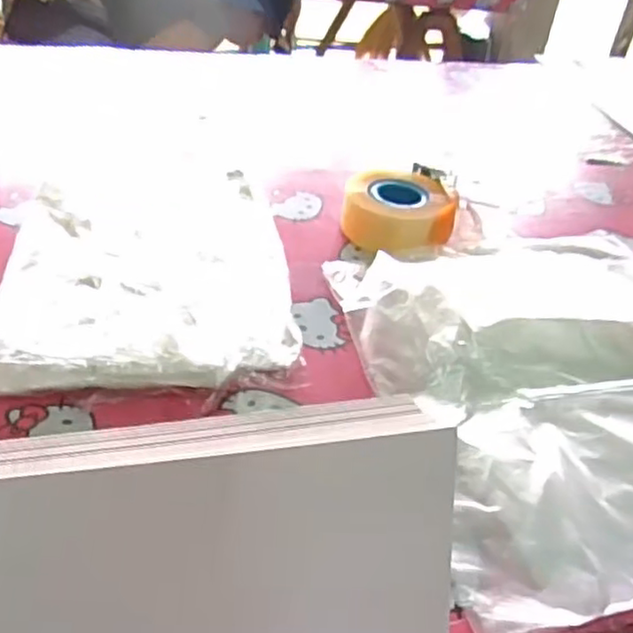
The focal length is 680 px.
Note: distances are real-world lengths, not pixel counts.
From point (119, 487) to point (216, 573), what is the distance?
0.07m

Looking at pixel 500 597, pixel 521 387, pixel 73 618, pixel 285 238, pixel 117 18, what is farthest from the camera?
pixel 117 18

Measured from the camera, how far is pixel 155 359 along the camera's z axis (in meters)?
0.56

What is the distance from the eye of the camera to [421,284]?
2.231 ft

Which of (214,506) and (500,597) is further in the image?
(500,597)

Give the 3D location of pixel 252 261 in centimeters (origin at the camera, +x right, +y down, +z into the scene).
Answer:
(-6.6, -5.7, 69.7)

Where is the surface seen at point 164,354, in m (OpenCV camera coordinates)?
(-0.126, 0.031, 0.562)

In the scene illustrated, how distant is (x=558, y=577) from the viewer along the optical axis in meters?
0.47

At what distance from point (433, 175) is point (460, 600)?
1.709ft

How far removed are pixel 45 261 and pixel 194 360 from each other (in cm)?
20.6

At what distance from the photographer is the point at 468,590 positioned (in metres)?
0.46

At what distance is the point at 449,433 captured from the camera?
1.107 ft

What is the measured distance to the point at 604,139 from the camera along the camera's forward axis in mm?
1214

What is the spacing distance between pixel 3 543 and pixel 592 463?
45.0cm

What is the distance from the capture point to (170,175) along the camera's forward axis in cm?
80.9

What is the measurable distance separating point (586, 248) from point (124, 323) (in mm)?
564

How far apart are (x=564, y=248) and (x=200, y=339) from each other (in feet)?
1.55

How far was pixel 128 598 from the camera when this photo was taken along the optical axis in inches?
13.09

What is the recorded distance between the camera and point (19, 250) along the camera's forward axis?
675 mm

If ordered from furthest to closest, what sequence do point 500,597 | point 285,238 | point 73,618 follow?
1. point 285,238
2. point 500,597
3. point 73,618

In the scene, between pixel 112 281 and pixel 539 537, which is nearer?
pixel 539 537

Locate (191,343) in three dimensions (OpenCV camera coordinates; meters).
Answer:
(-0.107, 0.023, 0.581)

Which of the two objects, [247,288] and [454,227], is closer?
[247,288]
